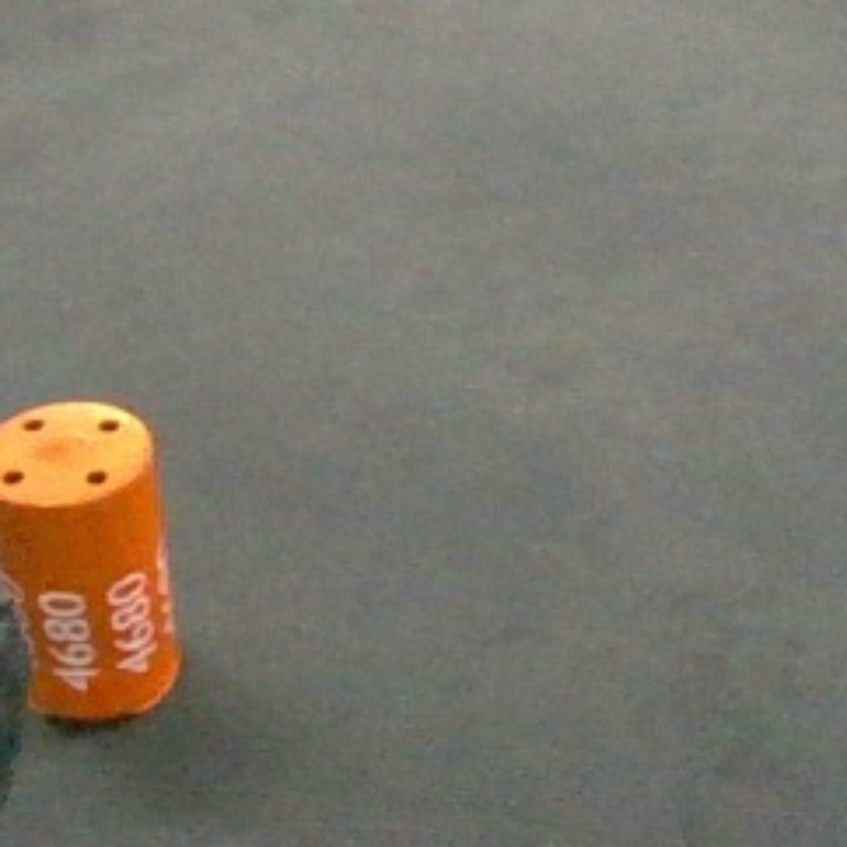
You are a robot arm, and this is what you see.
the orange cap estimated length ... 0.086 m.
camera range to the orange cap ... 0.351 m.
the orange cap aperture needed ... 0.042 m.
